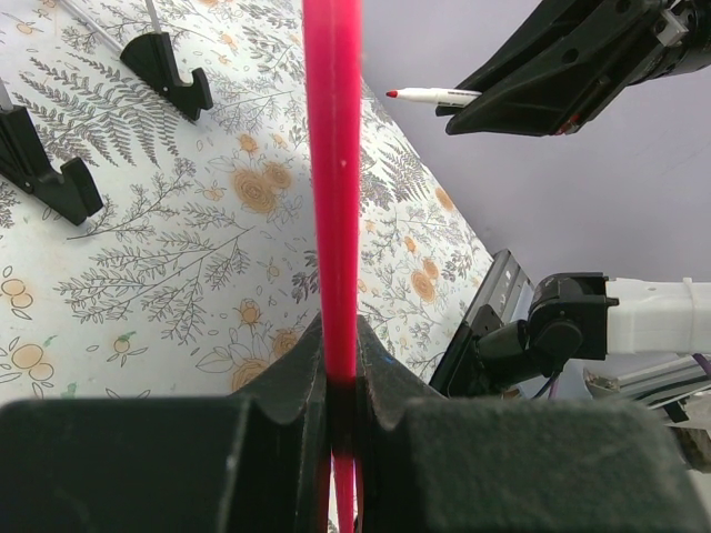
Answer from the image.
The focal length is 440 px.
I want the one farther from the camera, pixel [258, 319] or pixel [431, 137]. Pixel [431, 137] is more distant.
Guess how far pixel [160, 208] is from the lens. (Unit: inches) Roughly 11.7 inches from the viewpoint.
depth from camera for pixel [340, 180]
(Unit: inches) Estimated at 2.4 inches.
How much more depth does pixel [668, 104] have than pixel [71, 121] (inches)? 10.7 inches.
